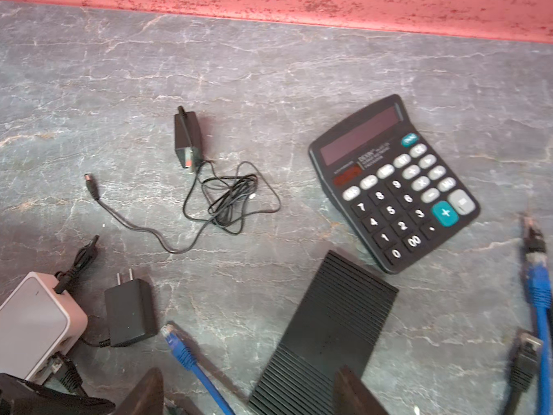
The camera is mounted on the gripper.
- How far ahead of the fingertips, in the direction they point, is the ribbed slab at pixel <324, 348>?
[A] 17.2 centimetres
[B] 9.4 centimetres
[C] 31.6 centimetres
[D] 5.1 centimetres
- B
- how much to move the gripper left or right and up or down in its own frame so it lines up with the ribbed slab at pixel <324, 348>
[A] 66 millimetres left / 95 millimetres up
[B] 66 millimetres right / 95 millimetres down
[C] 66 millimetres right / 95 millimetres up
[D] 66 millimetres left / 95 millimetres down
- B
